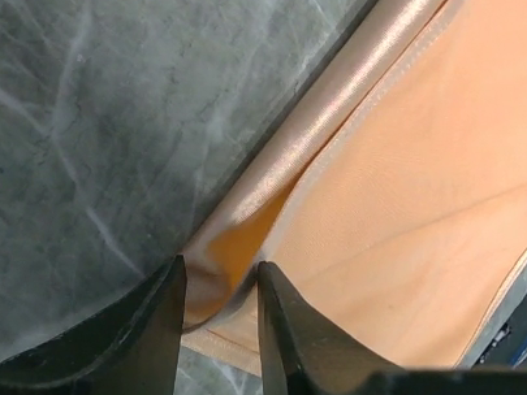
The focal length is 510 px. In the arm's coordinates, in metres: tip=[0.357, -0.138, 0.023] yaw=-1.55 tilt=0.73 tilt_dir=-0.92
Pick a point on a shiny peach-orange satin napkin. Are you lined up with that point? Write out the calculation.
Shiny peach-orange satin napkin: pixel (486, 92)
Where the gripper would land, going straight down: (210, 265)
Gap right in the picture ≈ 0.140 m
Gap up in the picture ≈ 0.031 m
Picture right, in the arm's axes = (cos(yaw), sin(yaw)) = (cos(-1.55), sin(-1.55)) = (0.021, -1.000)
Picture up, in the arm's axes = (-sin(yaw), cos(yaw)) = (1.000, 0.021)
Move = gap right · picture right + gap up · picture up = 0.140 · (0.021, -1.000) + 0.031 · (1.000, 0.021) = (0.034, -0.139) m
Target = tip + move = (0.357, -0.138) + (0.034, -0.139) = (0.391, -0.277) m
Distance to move = √(0.034² + (-0.139)²) = 0.143 m
Lined up (within 0.02 m)? 0.143 ≥ 0.02, so no
